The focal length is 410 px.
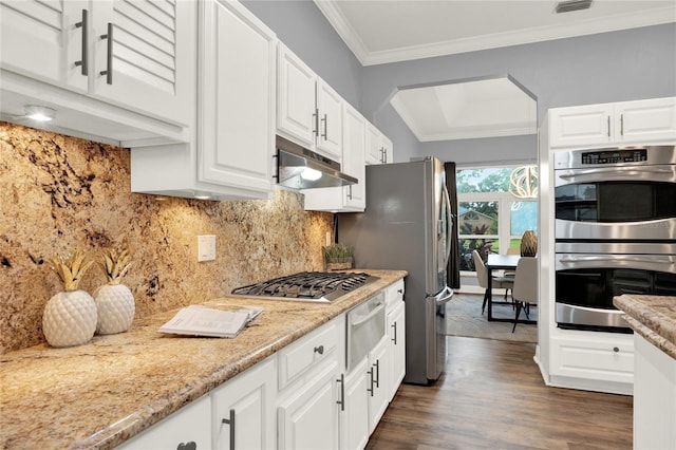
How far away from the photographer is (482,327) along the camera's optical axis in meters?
5.00

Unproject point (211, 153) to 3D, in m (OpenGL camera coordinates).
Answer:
(-0.44, 0.25, -1.43)

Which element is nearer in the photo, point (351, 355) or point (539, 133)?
point (351, 355)

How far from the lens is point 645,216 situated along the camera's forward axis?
9.56 feet

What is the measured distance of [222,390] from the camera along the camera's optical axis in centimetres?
101

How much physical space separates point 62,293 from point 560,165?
10.6ft

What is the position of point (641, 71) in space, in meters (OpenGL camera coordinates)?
(2.51, 1.27, -3.37)

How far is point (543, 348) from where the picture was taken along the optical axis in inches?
136

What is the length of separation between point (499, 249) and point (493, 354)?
3.93 metres

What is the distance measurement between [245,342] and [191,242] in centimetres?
74

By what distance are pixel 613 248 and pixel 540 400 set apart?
1225 mm

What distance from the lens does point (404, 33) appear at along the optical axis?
12.2 ft

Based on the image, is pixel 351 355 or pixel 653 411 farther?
pixel 351 355

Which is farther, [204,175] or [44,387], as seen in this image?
[204,175]

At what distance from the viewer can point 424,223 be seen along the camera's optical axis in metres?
3.21

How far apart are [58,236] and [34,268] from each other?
0.38ft

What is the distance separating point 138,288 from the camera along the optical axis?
1.51m

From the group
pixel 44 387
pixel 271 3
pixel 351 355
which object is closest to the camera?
pixel 44 387

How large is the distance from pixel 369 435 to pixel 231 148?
1709 millimetres

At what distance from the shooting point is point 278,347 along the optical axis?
124 centimetres

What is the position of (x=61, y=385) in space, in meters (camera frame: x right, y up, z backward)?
(-0.59, -0.34, -0.87)

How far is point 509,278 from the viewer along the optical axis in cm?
589

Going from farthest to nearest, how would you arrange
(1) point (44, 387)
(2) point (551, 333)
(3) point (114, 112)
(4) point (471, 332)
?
(4) point (471, 332), (2) point (551, 333), (3) point (114, 112), (1) point (44, 387)
